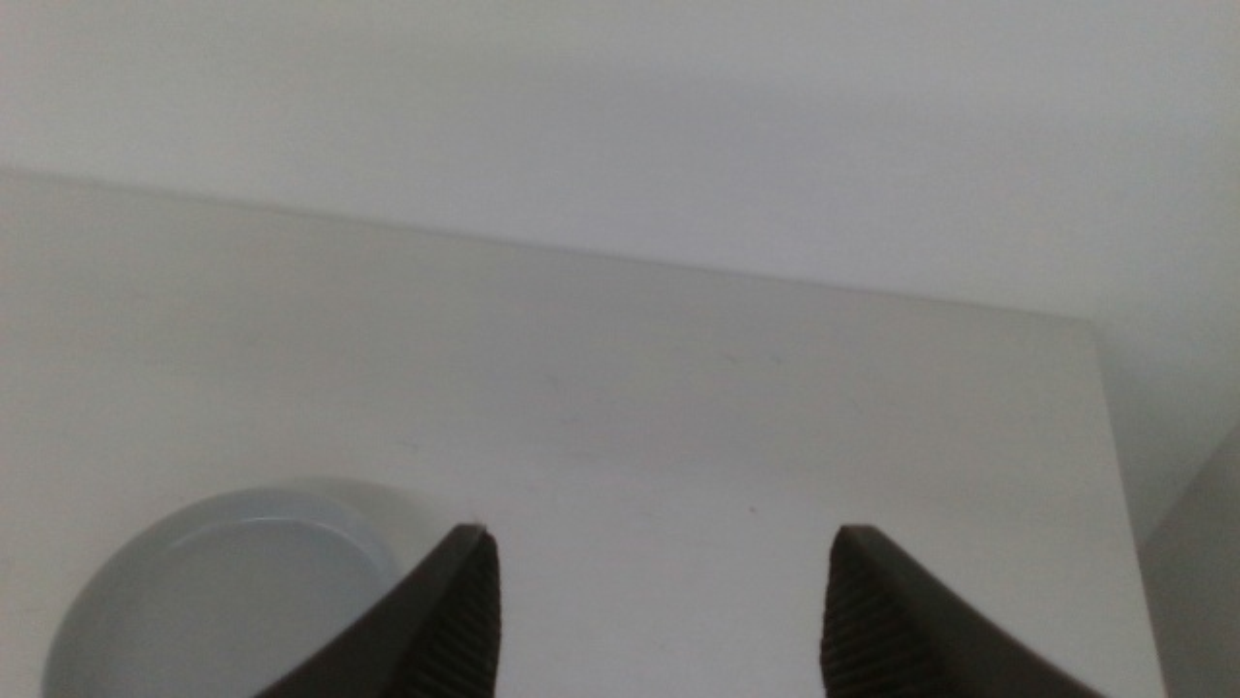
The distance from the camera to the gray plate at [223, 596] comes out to 0.510 meters.
